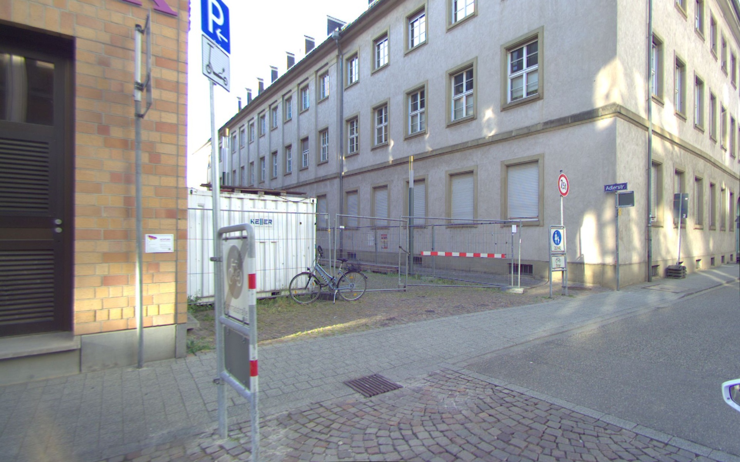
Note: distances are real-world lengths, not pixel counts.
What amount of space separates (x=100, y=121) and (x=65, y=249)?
148 centimetres

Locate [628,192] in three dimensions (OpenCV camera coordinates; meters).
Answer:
(7.26, -1.13, 10.75)

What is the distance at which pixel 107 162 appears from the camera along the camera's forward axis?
428cm

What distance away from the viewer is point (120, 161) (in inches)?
172

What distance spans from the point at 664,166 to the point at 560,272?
6.35 metres

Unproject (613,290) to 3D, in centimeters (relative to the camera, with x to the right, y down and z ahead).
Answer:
(655, 149, 1035)

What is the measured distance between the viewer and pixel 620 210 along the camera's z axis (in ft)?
38.1

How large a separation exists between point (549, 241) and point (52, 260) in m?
9.92

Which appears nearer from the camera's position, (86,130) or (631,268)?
(86,130)

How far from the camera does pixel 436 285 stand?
10992mm

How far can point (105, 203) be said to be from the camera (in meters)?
4.26

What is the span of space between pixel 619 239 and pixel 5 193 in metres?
13.7

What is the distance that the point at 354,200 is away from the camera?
74.1 ft

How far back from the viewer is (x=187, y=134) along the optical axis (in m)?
4.60

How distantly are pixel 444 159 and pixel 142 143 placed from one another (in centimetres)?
1354

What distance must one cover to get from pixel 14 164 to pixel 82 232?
1003mm

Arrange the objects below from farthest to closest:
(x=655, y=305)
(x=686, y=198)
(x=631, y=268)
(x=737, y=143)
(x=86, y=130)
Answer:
(x=737, y=143) → (x=686, y=198) → (x=631, y=268) → (x=655, y=305) → (x=86, y=130)

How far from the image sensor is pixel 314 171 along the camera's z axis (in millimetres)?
25754

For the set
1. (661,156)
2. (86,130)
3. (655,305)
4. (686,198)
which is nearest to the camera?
(86,130)

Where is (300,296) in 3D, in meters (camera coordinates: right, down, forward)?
(-1.71, 1.43, 9.05)

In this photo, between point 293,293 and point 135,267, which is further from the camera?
point 293,293

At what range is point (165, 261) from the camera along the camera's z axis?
15.1 ft

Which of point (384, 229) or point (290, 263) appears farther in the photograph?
point (384, 229)
